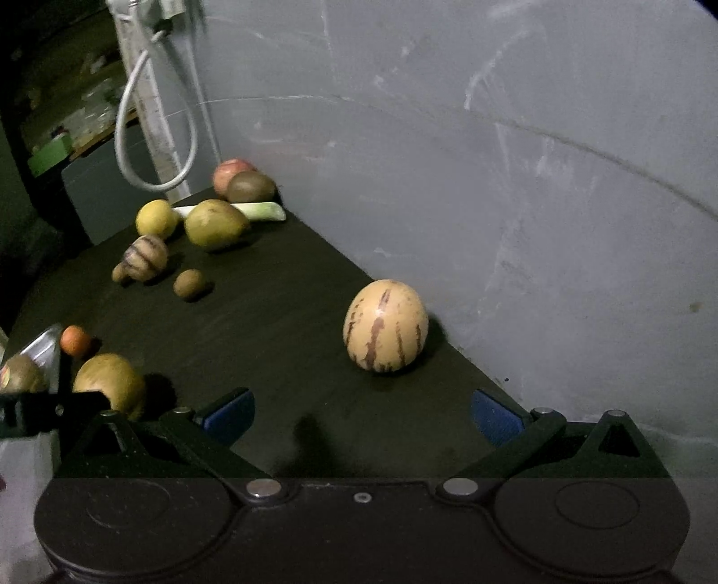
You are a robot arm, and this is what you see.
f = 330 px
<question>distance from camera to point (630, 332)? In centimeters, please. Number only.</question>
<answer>10.3</answer>
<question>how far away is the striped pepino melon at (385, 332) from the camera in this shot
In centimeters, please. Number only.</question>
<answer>17.7</answer>
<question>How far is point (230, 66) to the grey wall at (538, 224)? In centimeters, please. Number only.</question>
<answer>43.6</answer>
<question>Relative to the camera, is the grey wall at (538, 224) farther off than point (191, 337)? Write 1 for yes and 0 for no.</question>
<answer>0</answer>
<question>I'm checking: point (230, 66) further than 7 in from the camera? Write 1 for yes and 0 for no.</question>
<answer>1</answer>
